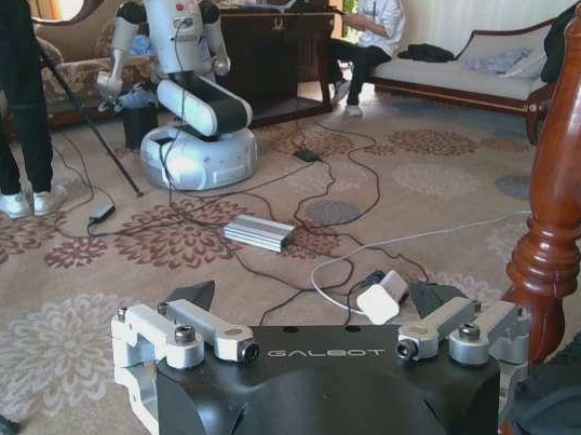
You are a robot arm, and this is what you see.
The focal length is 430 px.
Q: Confirm or deny: the white adapter is wider than 0.47 ft.
A: No.
Q: What's the distance to the white adapter from the camera position?
A: 4 ft.
